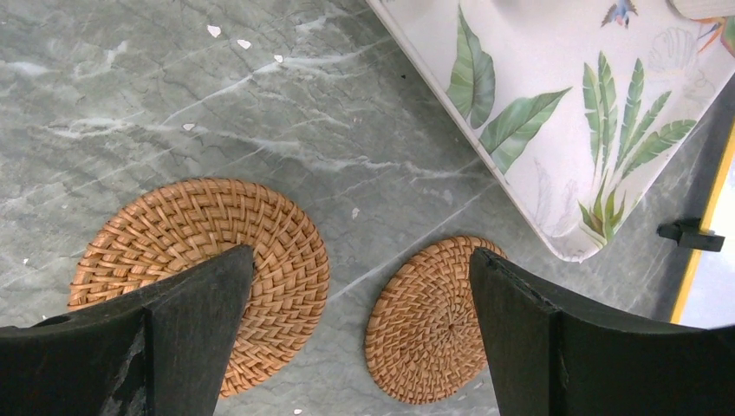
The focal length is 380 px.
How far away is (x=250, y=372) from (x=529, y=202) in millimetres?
178

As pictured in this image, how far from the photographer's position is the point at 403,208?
0.19 meters

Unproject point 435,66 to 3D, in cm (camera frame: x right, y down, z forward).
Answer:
(2.8, -6.4, 17.2)

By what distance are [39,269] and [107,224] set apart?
0.084 feet

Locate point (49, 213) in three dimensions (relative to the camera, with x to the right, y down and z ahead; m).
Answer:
(-0.109, 0.002, 0.125)

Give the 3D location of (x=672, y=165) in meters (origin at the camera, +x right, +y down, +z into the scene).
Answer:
(0.241, -0.033, 0.301)

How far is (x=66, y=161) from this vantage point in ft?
0.41

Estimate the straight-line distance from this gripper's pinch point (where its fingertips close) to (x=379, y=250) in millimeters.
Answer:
43

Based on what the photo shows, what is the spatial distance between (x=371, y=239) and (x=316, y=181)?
0.04 meters

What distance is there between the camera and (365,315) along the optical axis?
0.20 meters

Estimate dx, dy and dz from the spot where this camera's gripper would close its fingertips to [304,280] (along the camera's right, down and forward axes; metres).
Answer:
(-0.025, 0.014, 0.018)

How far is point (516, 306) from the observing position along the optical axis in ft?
0.33

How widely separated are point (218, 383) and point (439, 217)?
130mm

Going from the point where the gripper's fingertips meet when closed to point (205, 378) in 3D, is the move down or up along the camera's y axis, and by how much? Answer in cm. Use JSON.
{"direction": "down", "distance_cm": 3.2}

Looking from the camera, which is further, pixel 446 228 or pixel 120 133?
pixel 446 228

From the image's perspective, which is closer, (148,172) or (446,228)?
(148,172)

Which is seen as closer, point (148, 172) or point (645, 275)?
point (148, 172)

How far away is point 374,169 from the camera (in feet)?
0.58

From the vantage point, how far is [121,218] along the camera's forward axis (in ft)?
0.43

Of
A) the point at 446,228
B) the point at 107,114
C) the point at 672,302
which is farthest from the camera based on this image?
the point at 672,302

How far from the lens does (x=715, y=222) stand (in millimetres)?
301

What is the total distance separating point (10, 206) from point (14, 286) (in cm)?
2.8

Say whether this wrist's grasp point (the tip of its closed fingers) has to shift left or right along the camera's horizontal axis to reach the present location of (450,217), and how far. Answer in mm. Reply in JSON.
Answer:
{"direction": "right", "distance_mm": 47}

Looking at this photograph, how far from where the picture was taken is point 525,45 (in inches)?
7.53

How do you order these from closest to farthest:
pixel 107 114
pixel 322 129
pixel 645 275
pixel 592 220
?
1. pixel 107 114
2. pixel 322 129
3. pixel 592 220
4. pixel 645 275

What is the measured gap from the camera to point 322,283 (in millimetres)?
172

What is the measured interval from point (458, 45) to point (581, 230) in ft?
0.52
